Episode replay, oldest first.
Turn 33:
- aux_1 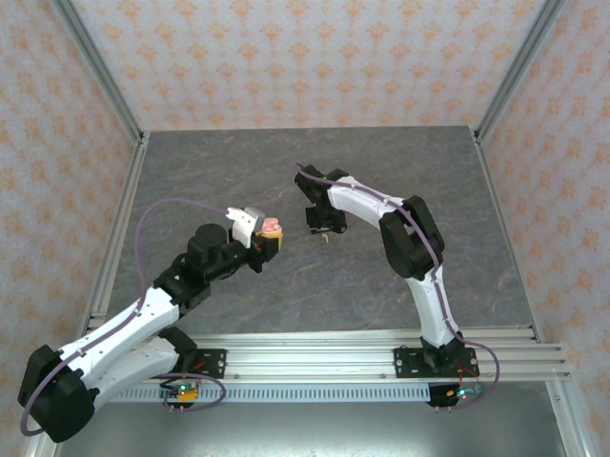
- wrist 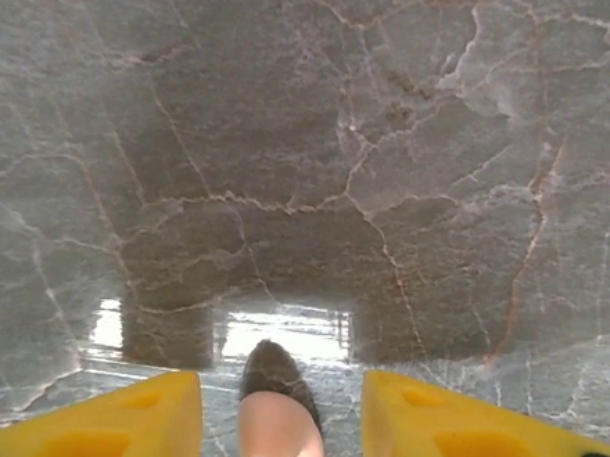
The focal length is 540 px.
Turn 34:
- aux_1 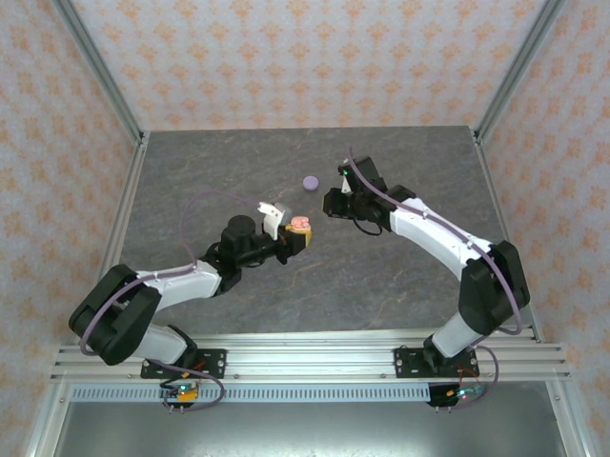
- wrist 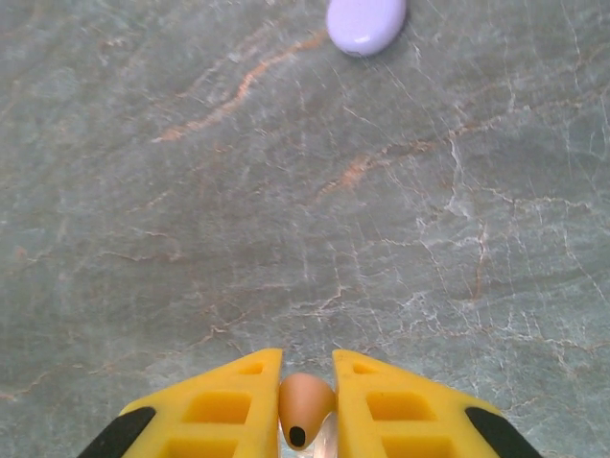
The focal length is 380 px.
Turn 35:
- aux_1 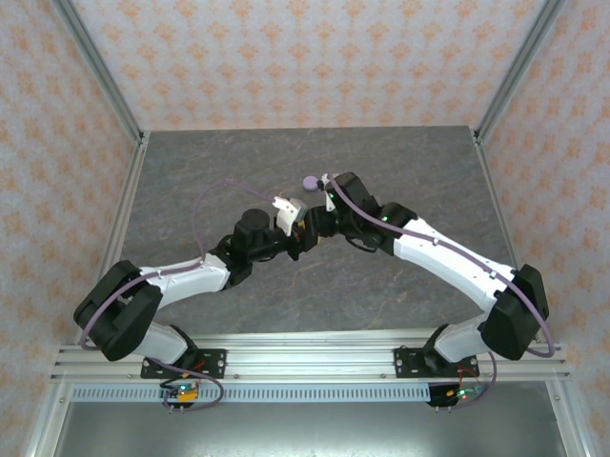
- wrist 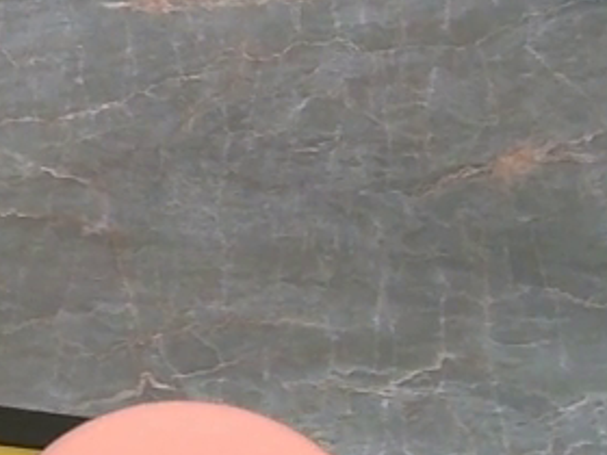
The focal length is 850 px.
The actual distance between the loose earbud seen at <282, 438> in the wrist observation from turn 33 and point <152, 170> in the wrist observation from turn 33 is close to 51 millimetres.
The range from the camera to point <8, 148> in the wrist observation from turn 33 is 85 millimetres.
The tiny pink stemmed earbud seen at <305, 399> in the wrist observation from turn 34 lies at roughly 83 millimetres from the camera.
